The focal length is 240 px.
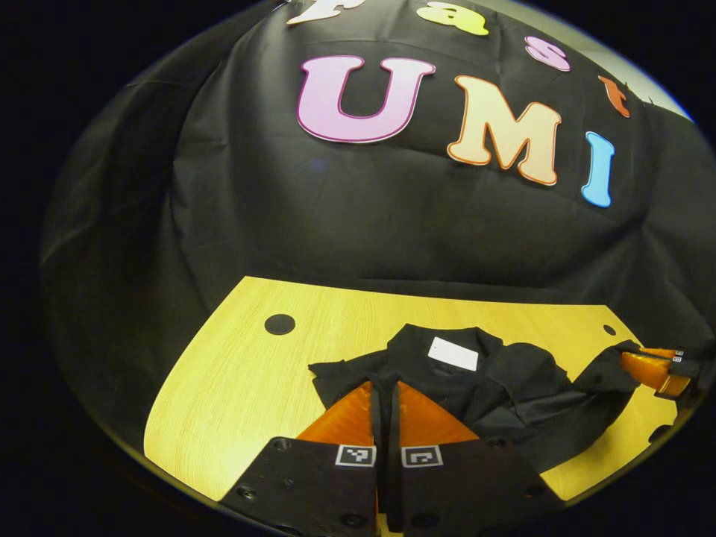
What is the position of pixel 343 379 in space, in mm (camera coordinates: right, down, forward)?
(-22, 153, 260)

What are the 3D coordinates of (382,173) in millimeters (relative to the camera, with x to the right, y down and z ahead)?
(49, -234, 472)

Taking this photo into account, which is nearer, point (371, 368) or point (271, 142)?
point (371, 368)

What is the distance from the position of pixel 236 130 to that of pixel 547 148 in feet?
2.664

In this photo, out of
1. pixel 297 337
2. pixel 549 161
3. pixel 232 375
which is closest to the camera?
pixel 232 375

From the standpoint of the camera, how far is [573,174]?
39.9cm

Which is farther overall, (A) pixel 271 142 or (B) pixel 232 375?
(A) pixel 271 142

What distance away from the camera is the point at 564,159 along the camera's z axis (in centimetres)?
38.6

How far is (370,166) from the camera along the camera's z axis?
1.538ft

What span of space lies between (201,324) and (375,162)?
746 millimetres

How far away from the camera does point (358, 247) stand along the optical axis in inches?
21.91

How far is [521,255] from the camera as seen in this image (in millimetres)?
532

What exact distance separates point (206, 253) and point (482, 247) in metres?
0.766

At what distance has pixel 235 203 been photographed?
546 mm

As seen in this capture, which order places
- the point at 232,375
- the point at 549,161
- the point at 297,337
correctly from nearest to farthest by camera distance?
the point at 232,375, the point at 297,337, the point at 549,161

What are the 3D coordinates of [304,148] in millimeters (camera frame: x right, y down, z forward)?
(-130, -307, 463)

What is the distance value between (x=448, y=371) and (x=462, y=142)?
517 mm

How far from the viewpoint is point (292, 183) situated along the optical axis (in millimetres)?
501

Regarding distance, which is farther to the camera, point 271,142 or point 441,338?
point 271,142

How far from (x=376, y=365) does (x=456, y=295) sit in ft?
1.285

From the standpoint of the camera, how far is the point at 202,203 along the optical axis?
0.534 meters

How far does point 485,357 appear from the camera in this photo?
310mm

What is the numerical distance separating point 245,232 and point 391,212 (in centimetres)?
38.4
